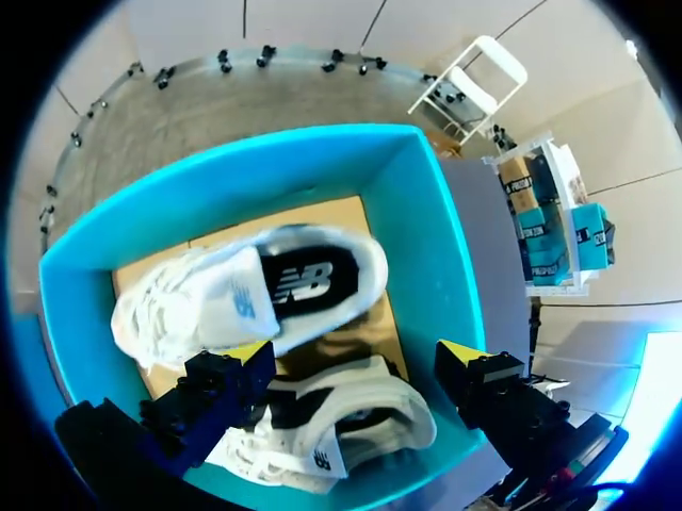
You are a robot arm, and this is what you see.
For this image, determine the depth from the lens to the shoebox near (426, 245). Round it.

Depth: 17 cm.

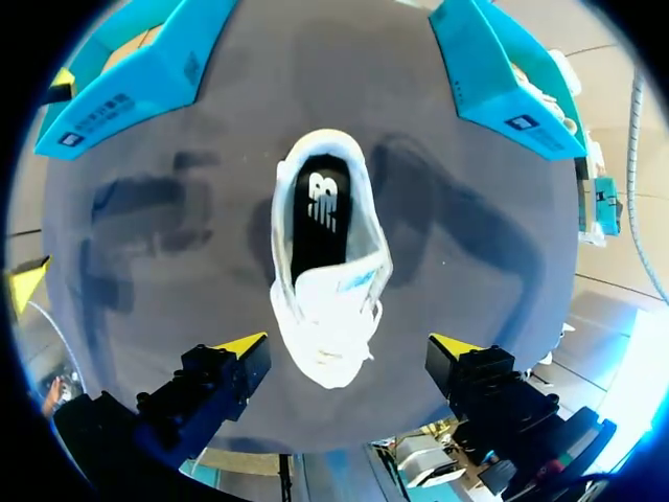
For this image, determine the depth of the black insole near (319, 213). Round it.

Depth: 22 cm.

